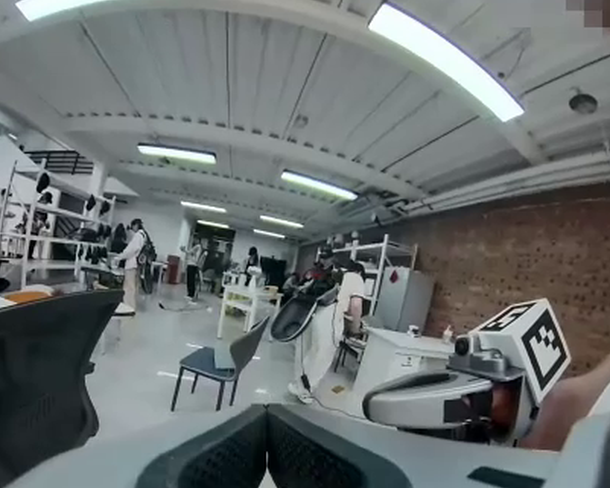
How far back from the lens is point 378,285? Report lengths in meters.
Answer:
Looks like 3.470 m.
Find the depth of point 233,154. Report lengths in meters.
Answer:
About 3.637 m.
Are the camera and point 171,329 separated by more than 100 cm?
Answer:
yes
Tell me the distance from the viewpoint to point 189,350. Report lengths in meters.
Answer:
Around 2.217 m.
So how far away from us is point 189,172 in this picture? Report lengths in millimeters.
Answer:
The depth is 4258 mm.
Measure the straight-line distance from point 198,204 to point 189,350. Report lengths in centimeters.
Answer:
They're about 313.9 cm apart.
